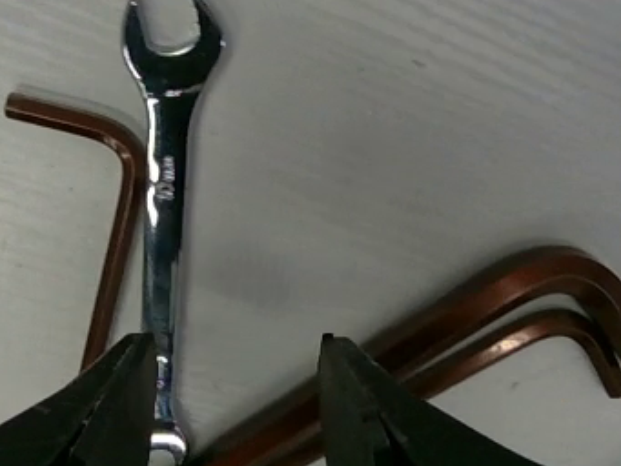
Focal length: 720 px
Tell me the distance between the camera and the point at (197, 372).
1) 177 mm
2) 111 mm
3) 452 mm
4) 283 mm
1)

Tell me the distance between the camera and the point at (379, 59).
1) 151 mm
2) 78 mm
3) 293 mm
1)

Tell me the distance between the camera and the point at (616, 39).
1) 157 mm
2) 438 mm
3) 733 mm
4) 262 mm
1)

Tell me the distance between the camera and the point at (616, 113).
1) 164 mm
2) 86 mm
1)

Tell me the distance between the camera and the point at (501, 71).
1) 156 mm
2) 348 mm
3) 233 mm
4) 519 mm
1)

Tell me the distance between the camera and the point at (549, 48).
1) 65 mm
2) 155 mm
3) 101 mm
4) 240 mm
2)

